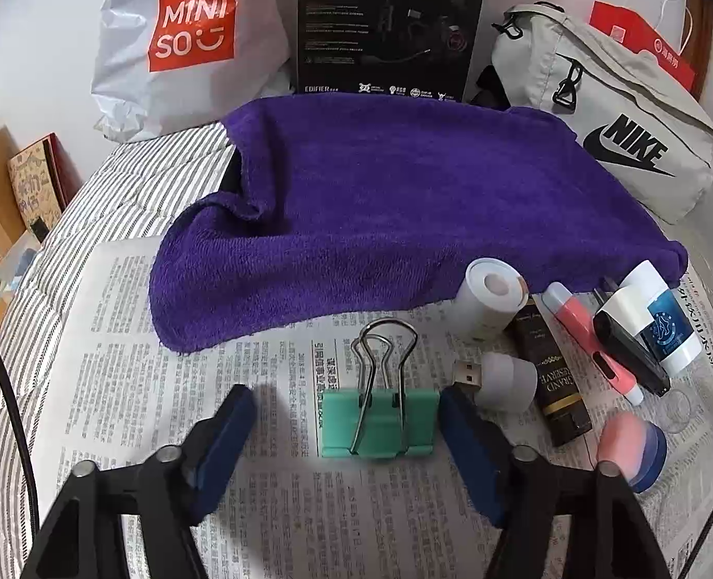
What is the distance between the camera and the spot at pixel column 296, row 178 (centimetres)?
21.0
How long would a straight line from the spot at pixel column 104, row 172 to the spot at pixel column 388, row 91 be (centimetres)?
33.9
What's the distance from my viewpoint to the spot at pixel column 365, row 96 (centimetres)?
25.4
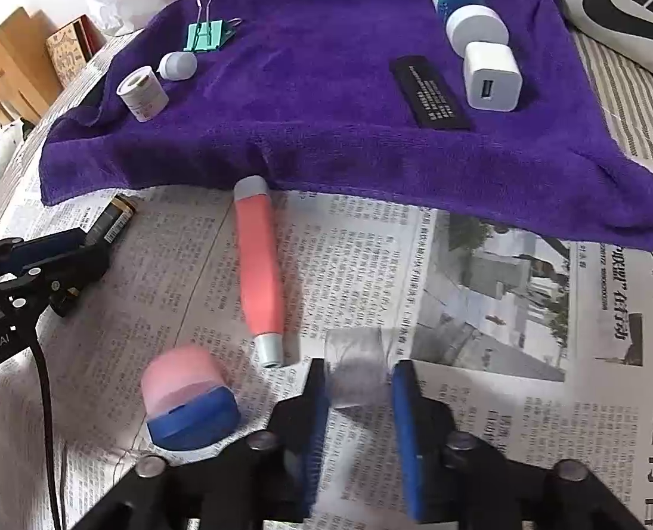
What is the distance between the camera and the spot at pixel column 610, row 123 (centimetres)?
15.4
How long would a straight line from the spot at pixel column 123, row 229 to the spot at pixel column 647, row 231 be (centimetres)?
26.7
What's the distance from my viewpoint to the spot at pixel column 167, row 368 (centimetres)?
12.5
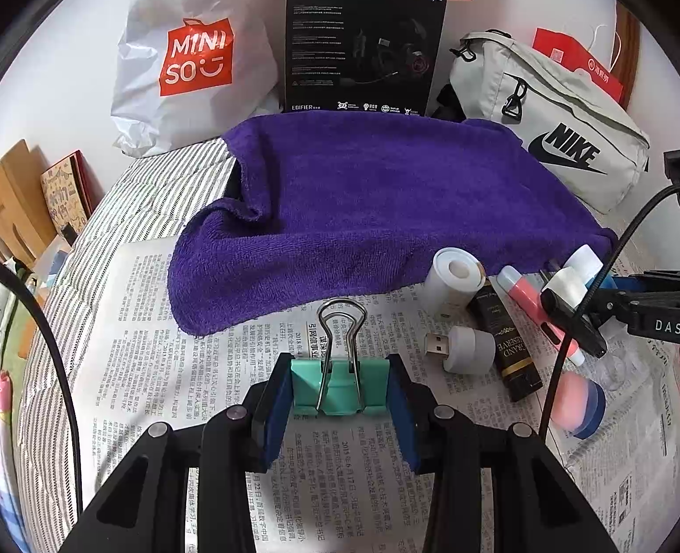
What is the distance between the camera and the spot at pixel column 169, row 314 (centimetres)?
13.4
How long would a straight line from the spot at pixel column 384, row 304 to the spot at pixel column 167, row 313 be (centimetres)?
12.7
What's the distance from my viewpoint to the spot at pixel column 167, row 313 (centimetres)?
13.4
